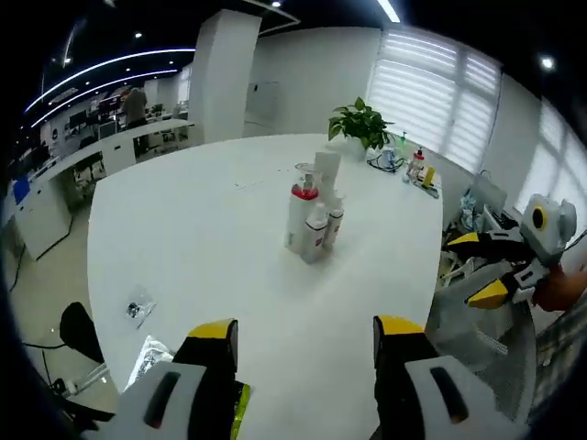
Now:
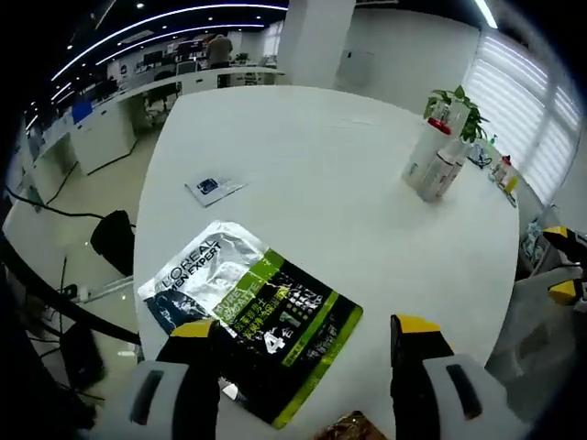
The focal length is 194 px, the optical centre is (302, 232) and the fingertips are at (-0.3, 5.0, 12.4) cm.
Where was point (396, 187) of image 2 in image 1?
[283, 257]
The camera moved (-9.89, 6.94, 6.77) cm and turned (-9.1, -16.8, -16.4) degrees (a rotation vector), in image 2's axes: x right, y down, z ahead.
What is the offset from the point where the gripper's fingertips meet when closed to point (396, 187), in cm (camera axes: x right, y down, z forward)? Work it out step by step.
Same point in image 1: (283, 257)
Lens distortion: too large to triangulate
Estimated depth ≈ 28.1 cm
Right of the camera ≈ 15.1 cm
Down from the camera ≈ -7.3 cm
From the fingertips = (right, down, depth) − fingertips = (15.1, -7.3, 28.1) − (-0.3, 5.0, 12.4) = (15.4, -12.3, 15.7) cm
If I closed now, would that point be between the fingertips? no
